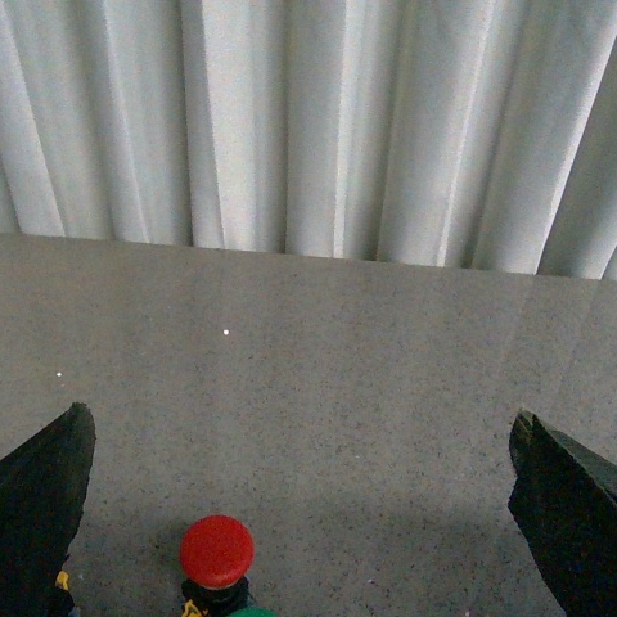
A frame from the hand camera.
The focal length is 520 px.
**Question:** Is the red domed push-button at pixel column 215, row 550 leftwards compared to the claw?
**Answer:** yes

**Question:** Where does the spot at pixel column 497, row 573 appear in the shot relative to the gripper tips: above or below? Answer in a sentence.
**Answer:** The spot at pixel column 497, row 573 appears below the gripper tips in the shot.

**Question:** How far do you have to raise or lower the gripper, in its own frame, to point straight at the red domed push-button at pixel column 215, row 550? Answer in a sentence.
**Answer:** Seen from the wrist camera, the red domed push-button at pixel column 215, row 550 sits off the gripper axis vertically, at 16.4 cm down.

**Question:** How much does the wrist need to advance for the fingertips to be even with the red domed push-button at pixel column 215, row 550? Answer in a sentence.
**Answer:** The forward distance from the fingertips along the tool axis to the red domed push-button at pixel column 215, row 550 is 8.8 cm.

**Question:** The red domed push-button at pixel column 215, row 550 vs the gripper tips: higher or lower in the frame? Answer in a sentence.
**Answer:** In the frame, the red domed push-button at pixel column 215, row 550 appears lower than the gripper tips.

